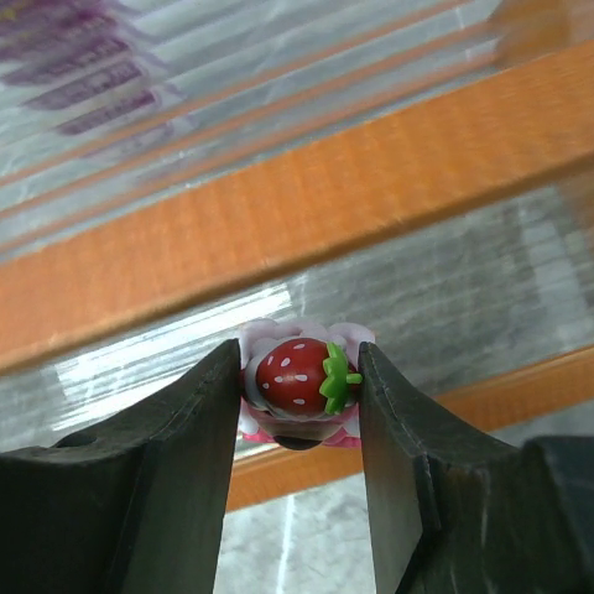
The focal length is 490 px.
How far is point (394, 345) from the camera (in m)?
0.232
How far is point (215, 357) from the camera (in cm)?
12.8
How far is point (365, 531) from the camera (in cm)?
21.3
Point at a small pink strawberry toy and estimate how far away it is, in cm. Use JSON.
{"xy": [300, 365], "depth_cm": 12.5}
